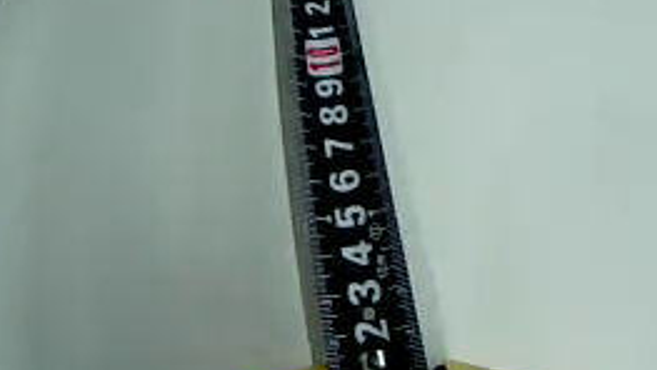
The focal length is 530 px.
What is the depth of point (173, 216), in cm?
15.1
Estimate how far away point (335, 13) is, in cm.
16.3
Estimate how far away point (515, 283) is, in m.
0.14
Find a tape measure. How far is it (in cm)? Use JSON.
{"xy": [345, 228], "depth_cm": 13.2}
